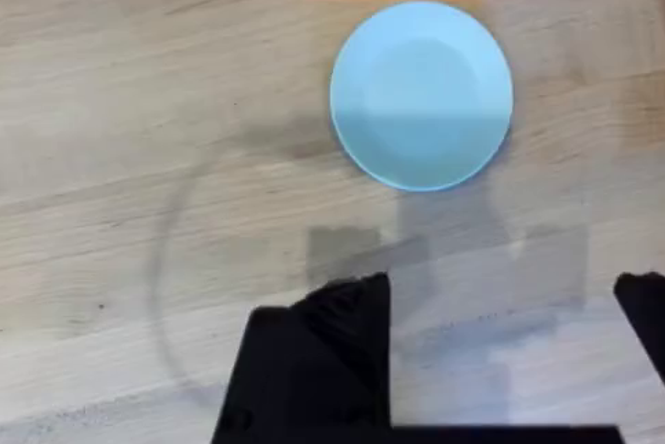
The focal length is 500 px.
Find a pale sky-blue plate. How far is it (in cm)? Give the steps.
Location: (421, 95)
Opposite edges: (329, 96), (512, 96)
Apparent size = 512 − 329 = 183 px
Real size ≈ 11.5 cm
Distance = focal length × real size / apparent size = 500 × 11.5 / 183 = 31.4 cm
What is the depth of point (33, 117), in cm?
30.8
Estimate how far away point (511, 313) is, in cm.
34.4
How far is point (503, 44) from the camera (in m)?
0.320
